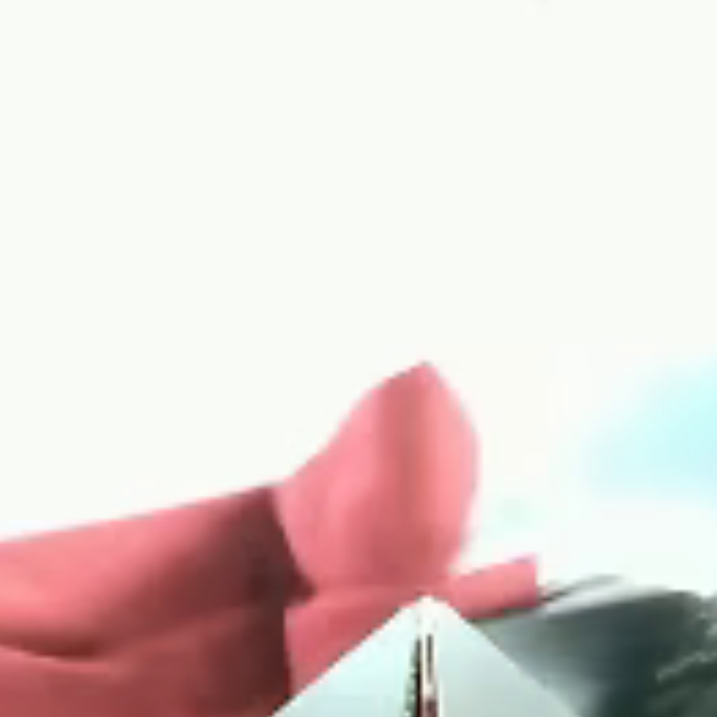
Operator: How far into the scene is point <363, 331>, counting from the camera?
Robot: 75.2 centimetres
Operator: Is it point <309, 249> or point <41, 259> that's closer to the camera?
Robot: point <41, 259>
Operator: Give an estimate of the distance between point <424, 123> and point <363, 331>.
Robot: 19.0 centimetres
